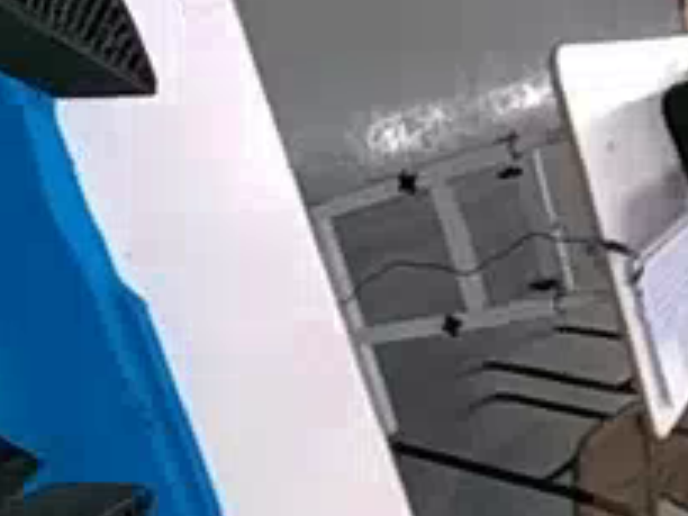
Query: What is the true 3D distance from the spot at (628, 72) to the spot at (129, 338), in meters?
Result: It's about 1.11 m.
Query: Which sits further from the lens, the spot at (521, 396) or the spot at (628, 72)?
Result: It's the spot at (521, 396).
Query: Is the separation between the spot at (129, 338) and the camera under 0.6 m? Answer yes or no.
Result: yes
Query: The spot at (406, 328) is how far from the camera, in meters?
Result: 1.41 m or so.
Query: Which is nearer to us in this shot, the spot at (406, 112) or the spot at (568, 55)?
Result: The spot at (568, 55) is closest.
